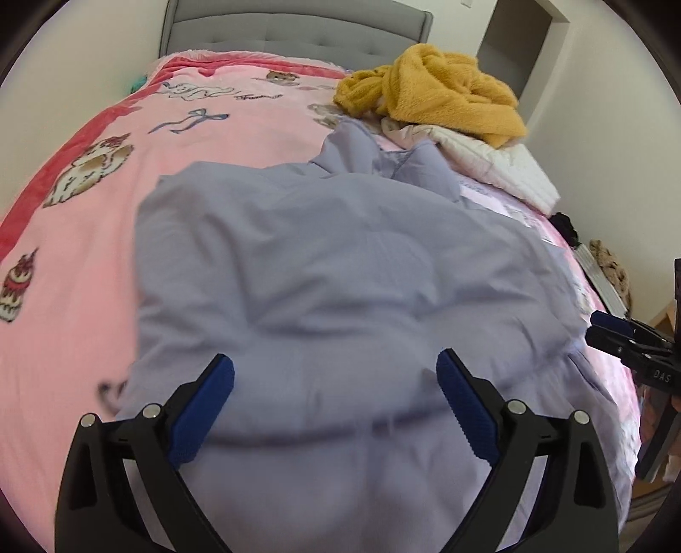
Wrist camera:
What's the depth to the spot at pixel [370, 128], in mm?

515mm or so.

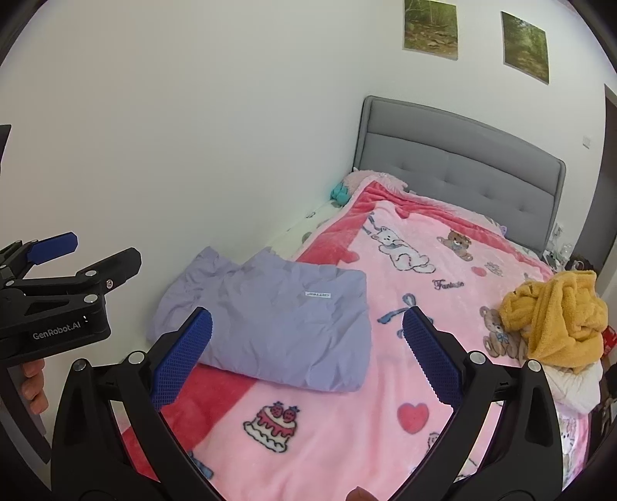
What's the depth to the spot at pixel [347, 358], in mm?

413mm or so.

